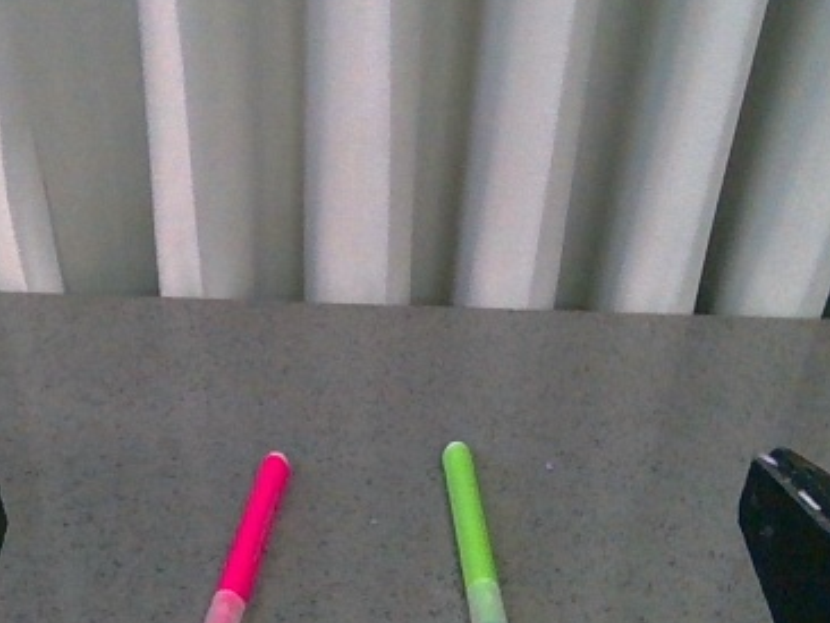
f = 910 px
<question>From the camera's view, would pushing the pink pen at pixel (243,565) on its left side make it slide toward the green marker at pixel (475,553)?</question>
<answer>yes</answer>
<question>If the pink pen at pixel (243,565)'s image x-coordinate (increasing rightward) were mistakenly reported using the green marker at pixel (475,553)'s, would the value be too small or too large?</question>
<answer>too large</answer>
